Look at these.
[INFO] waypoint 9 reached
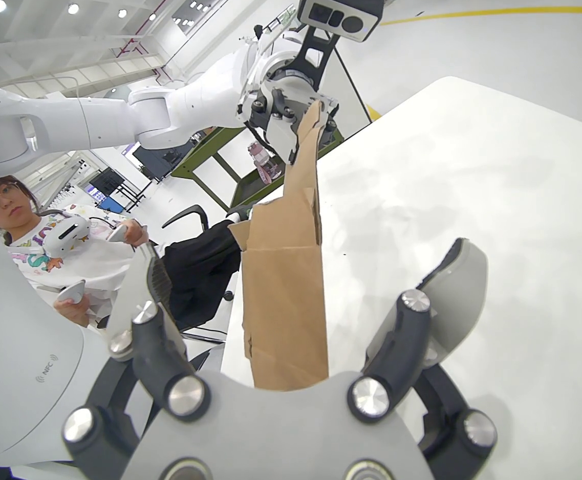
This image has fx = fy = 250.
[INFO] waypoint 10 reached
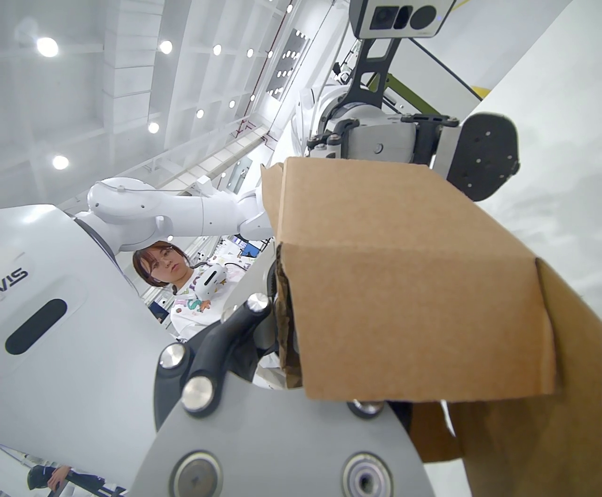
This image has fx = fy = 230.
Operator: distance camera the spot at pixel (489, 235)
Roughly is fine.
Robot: Roughly 3 inches from the viewpoint.
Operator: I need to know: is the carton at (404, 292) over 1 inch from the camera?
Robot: yep
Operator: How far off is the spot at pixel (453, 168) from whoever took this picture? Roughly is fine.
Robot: Close to 6 inches.
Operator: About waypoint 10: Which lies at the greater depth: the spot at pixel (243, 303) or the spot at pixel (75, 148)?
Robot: The spot at pixel (75, 148) is the farther one.
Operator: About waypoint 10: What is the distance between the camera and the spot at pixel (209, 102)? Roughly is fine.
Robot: 191 inches or so.
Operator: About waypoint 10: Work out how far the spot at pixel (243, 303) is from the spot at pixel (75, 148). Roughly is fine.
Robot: It comes to 191 inches.
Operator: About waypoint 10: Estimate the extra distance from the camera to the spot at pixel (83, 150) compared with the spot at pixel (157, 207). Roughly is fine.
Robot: Roughly 114 inches farther from the camera.
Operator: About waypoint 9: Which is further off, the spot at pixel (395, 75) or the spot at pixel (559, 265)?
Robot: It's the spot at pixel (395, 75).
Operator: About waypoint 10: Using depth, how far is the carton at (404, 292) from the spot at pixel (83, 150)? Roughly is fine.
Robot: Best guess: 195 inches.
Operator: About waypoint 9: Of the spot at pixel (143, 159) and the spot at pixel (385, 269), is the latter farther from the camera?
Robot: nope
